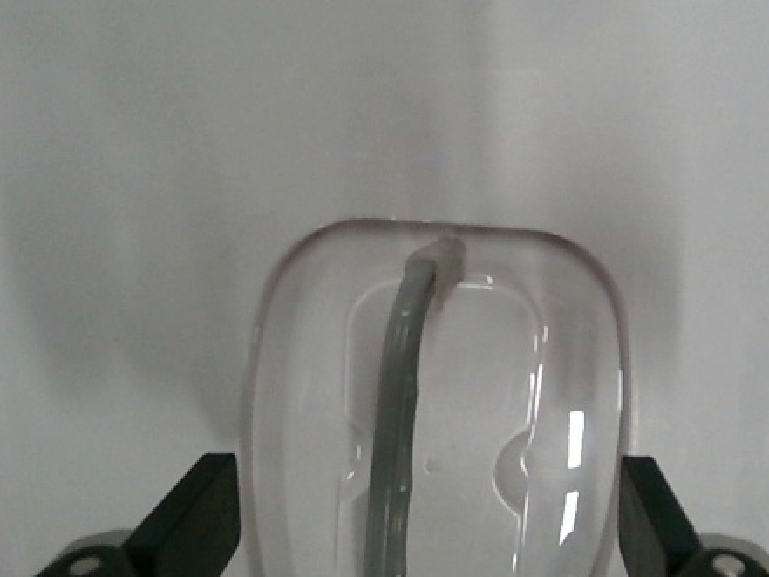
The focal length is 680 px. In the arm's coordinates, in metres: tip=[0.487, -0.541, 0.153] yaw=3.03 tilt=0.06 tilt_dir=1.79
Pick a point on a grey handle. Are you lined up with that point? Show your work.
Grey handle: at (396, 459)
Going straight down, the gripper lands at: (429, 482)
Gap right in the picture ≈ -0.008 m
Gap up in the picture ≈ 0.006 m
Picture right, in the arm's axes = (cos(yaw), sin(yaw)) = (cos(3.03), sin(3.03)) = (-0.994, 0.111)
Picture up, in the arm's axes = (-sin(yaw), cos(yaw)) = (-0.111, -0.994)
Move = gap right × picture right + gap up × picture up = -0.008 × (-0.994, 0.111) + 0.006 × (-0.111, -0.994) = (0.007, -0.007) m
Target = tip + move = (0.487, -0.541) + (0.007, -0.007) = (0.494, -0.548) m
Distance to move = √(0.007² + (-0.007)²) = 0.010 m
Lined up (within 0.02 m)? 0.010 < 0.02, so yes
